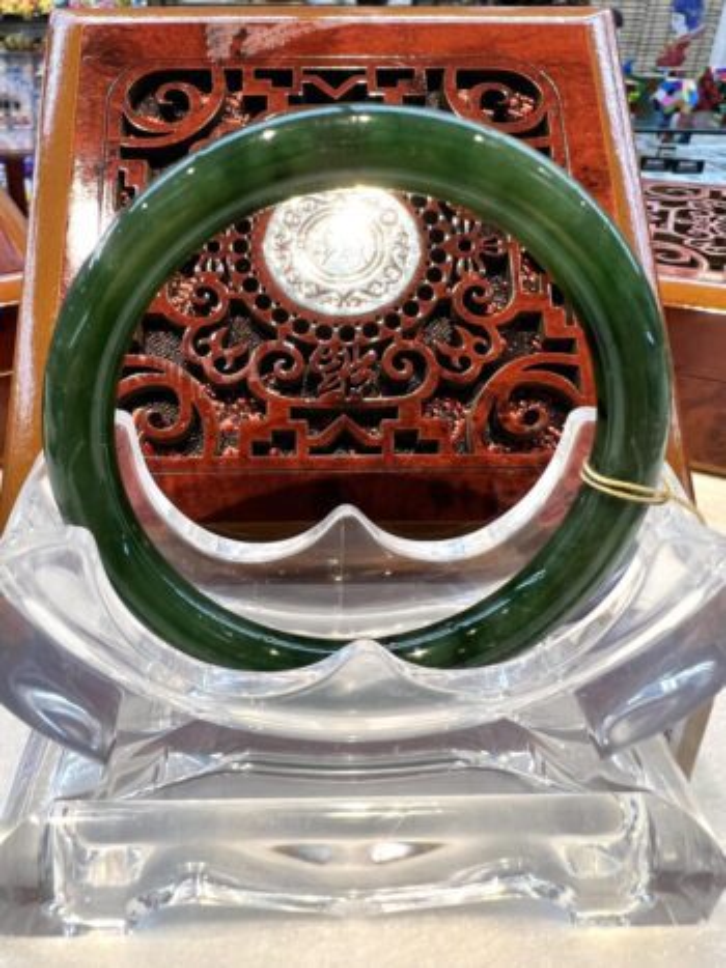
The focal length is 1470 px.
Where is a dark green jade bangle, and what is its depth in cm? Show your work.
Pixel: (318, 168)
Edges: (50, 380), (660, 349)
Apparent span = sqrt((660 - 50)^2 + (380 - 349)^2) = 611 px
True span: about 7.4 cm
Distance = focal length * true span / apparent span = 1470 * 7.4 / 611 = 17.8 cm
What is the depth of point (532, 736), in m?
0.192
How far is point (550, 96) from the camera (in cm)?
23.6
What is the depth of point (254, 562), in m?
0.218
